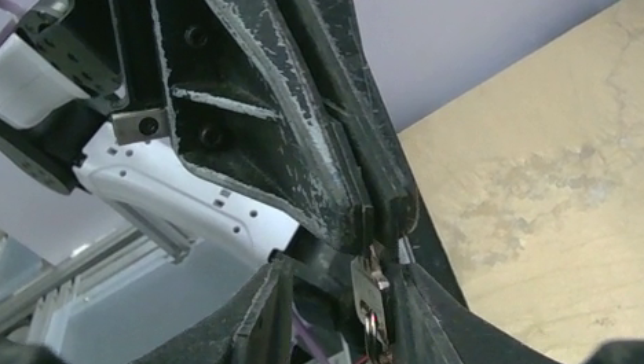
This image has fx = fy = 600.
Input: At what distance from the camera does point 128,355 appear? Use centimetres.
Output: Approximately 75.1 centimetres.
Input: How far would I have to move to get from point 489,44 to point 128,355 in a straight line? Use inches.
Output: Approximately 23.0 inches.
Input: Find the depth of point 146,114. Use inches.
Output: Approximately 7.2 inches.
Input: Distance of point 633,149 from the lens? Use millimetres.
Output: Approximately 533 millimetres.
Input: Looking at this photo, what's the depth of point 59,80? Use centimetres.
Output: Approximately 39.1 centimetres.
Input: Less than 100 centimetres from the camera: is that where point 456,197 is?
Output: Yes.
